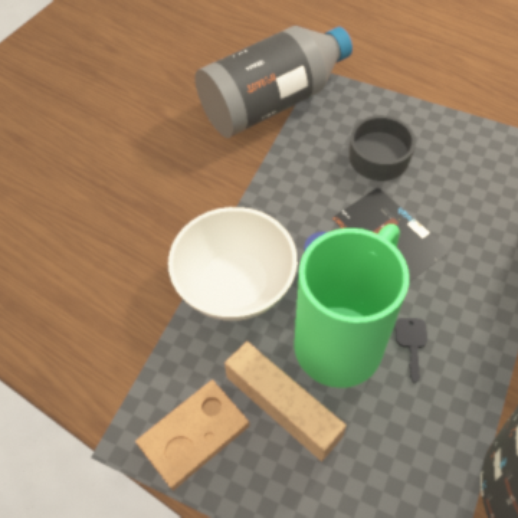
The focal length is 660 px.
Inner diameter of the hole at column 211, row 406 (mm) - 14 mm
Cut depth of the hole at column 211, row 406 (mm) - 8 mm
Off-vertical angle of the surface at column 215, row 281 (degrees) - 90°
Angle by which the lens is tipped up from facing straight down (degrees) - 32°
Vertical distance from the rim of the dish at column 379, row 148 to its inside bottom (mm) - 18 mm
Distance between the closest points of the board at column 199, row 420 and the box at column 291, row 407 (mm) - 11 mm
